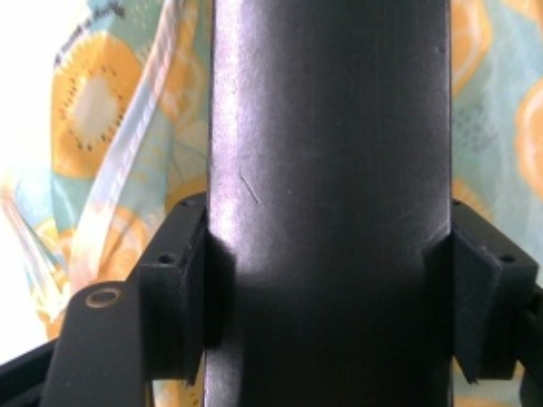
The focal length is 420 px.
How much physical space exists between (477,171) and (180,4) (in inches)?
4.28

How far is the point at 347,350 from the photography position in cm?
8.3

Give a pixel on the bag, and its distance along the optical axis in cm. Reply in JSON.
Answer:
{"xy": [96, 104], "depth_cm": 13.0}

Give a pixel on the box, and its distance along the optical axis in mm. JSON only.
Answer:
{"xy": [329, 161], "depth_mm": 85}

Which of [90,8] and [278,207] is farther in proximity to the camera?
[90,8]

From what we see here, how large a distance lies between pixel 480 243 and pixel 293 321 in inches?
1.53

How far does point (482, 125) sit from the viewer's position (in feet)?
0.426

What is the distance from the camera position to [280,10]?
0.087 m

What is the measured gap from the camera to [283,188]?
0.085 meters

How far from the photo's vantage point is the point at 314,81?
0.281 ft

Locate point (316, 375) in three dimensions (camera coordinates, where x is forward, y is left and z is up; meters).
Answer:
(0.083, -0.009, -0.034)

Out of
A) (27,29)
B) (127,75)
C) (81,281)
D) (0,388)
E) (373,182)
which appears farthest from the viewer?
(27,29)

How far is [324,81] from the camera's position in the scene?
0.086 meters

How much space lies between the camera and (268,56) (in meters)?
0.087

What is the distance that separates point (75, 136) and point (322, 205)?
85mm

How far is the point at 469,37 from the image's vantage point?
0.448 ft

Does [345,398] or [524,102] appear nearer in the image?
[345,398]

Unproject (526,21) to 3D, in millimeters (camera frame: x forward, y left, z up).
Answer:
(134, -84, 60)
